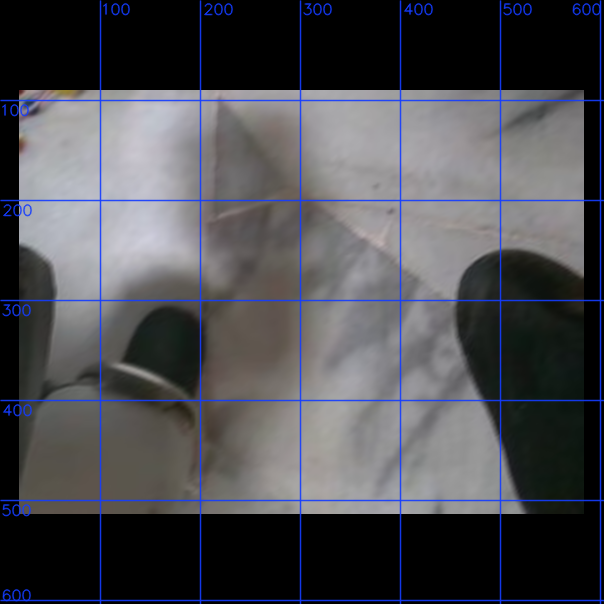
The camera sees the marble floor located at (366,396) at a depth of 681mm.
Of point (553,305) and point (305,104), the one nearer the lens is point (553,305).
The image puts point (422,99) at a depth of 674mm.
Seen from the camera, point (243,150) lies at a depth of 652mm.
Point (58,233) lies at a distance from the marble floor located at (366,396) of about 324mm.
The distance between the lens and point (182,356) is 624mm.
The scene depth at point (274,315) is 665mm.
